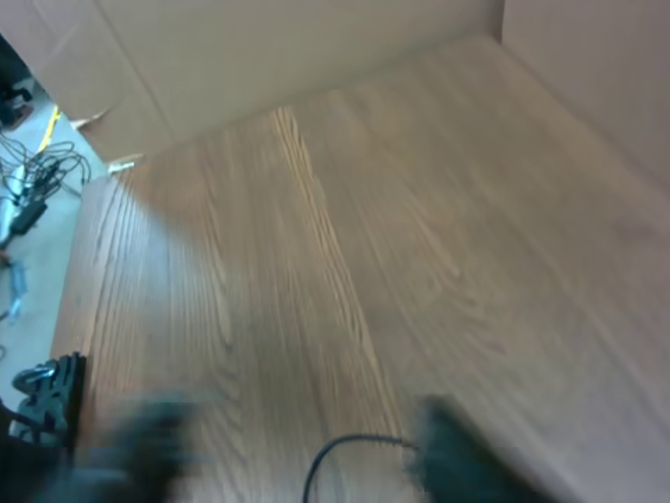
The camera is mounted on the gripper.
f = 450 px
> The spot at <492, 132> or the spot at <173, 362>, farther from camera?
spot at <492, 132>
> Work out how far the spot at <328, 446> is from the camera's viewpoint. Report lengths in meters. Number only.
0.448
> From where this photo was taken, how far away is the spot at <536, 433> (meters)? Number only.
0.416
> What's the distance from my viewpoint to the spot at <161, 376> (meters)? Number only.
0.542
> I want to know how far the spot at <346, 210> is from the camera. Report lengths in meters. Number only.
0.642
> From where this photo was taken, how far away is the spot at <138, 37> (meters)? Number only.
0.712
